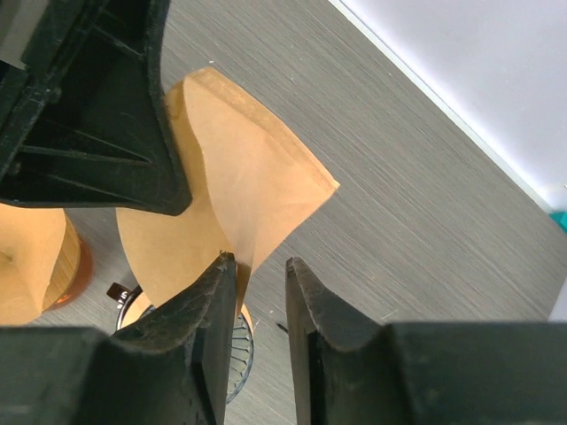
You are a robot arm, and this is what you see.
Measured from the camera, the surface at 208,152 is 14 cm away.
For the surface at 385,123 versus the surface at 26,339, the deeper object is the surface at 385,123.
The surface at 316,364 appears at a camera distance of 7 cm.
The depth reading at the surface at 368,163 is 55 cm.
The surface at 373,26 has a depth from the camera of 59 cm.
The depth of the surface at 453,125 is 62 cm.
